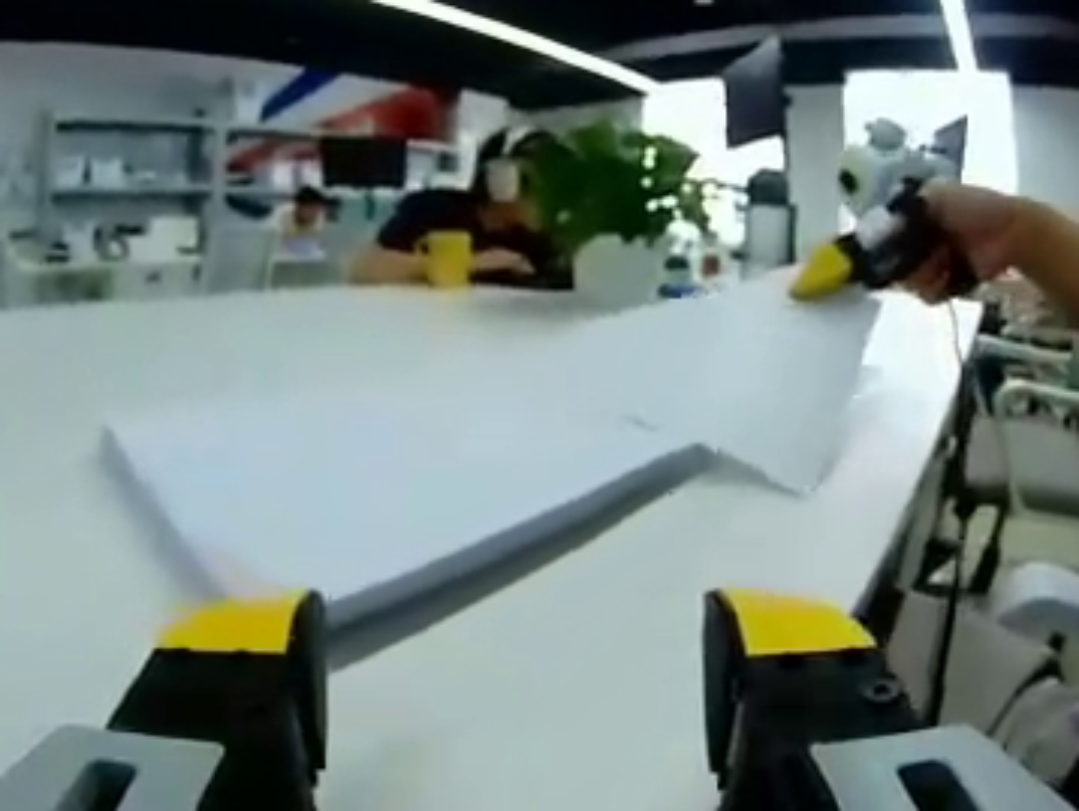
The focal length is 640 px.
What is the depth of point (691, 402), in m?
0.363
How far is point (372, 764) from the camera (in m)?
0.123
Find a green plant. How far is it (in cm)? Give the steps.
Location: (601, 179)
Edges: (536, 195), (688, 173)
Size in the image = √((688 − 536)² + (195 − 173)²) = 154 px
True size ≈ 23.8 cm
Distance = focal length × true size / size in the image = 640 × 23.8 / 154 = 98.9 cm
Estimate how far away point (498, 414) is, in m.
0.366
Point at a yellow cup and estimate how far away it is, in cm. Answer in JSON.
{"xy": [447, 248], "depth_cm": 135.8}
